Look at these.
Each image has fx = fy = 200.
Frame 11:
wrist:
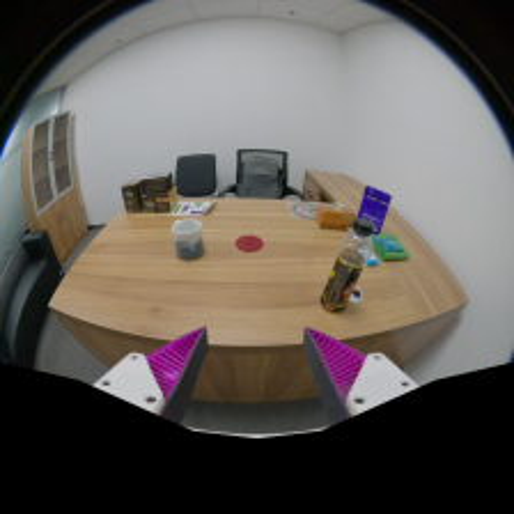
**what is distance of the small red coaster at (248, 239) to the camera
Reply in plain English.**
Approximately 669mm.

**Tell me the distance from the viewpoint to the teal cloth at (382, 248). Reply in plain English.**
Somewhere near 631mm.

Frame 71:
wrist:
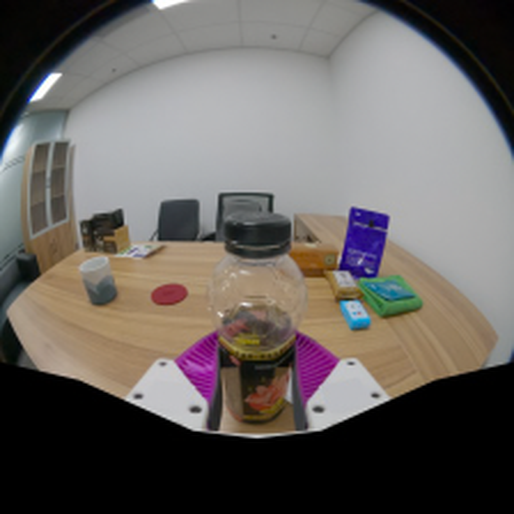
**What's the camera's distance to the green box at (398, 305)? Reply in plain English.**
About 353mm.

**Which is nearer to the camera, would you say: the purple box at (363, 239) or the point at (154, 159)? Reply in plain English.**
The purple box at (363, 239), it seems.

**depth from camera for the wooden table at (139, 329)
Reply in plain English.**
312mm.

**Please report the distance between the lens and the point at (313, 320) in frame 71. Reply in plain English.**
The camera is 370mm from the point at (313, 320) in frame 71.

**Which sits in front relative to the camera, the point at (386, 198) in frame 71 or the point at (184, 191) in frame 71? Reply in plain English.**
Going with the point at (386, 198) in frame 71.

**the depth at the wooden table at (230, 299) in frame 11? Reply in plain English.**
Maybe 468mm.

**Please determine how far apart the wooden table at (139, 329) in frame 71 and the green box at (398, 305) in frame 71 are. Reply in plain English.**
Approximately 539mm.

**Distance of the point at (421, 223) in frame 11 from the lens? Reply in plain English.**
Looks like 866mm.

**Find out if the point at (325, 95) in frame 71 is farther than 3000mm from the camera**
no

